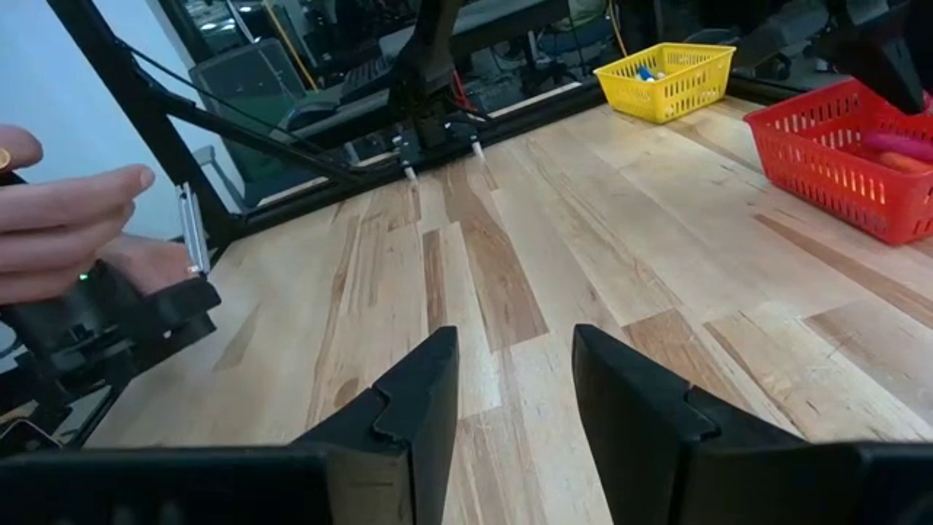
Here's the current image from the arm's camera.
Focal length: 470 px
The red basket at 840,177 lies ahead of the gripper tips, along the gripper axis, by 211 millimeters.
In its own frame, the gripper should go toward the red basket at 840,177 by 228 millimeters to the right and 0 millimeters up.
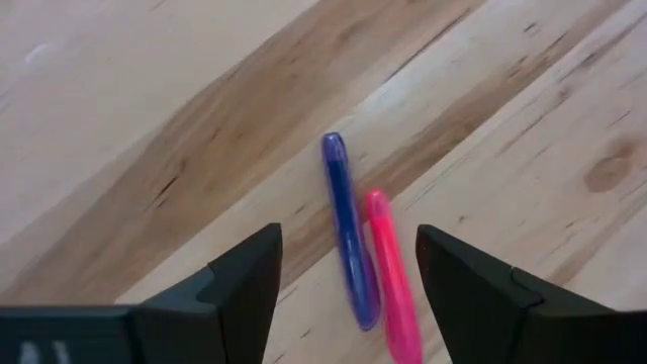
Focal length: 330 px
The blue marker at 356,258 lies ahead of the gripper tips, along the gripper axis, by 29 millimeters.
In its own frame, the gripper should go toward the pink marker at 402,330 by 26 millimeters to the right and 60 millimeters down.
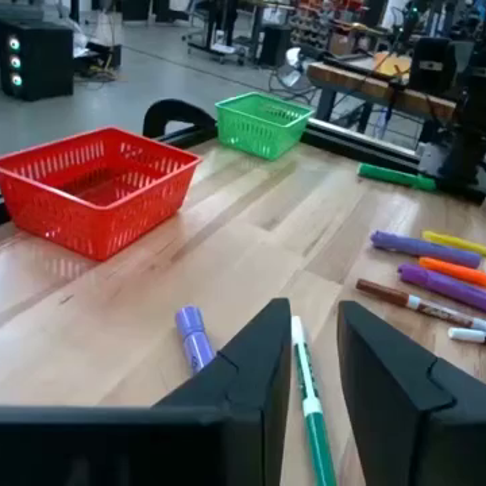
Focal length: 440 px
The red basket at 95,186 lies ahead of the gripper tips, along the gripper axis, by 345 millimeters.
